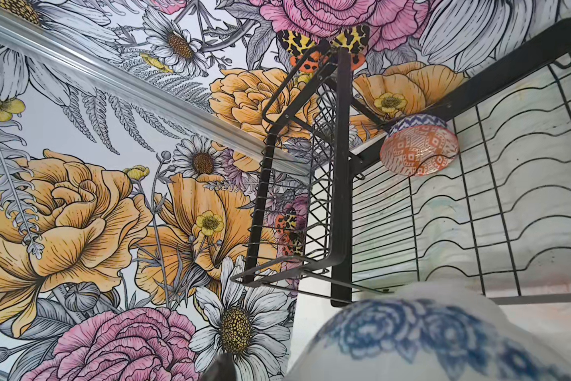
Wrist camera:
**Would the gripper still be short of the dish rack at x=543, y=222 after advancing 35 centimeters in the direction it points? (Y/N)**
N

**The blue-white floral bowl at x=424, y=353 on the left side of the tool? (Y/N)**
N

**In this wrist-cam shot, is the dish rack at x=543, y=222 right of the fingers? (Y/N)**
Y

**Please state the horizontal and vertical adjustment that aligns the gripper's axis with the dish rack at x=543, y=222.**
right 26.0 centimeters, down 6.2 centimeters

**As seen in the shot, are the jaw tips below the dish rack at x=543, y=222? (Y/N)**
Y

